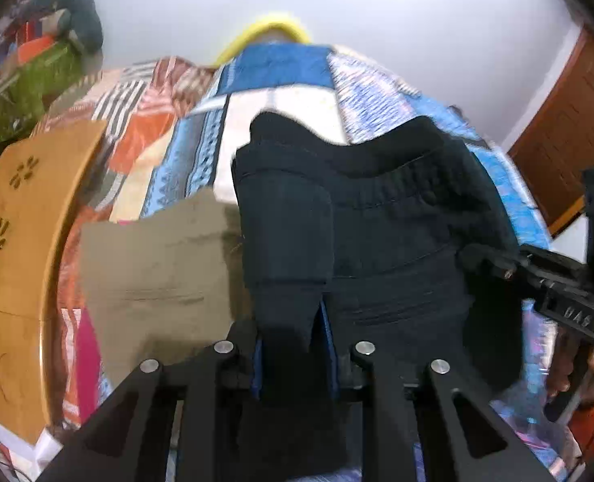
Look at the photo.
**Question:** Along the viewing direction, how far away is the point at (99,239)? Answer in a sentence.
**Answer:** Relative to the camera, the point at (99,239) sits at a depth of 14.0 cm.

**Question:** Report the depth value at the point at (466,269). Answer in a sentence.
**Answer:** The point at (466,269) is at a depth of 14.3 cm.

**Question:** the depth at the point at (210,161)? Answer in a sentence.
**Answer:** The estimated depth of the point at (210,161) from the camera is 26.9 cm.

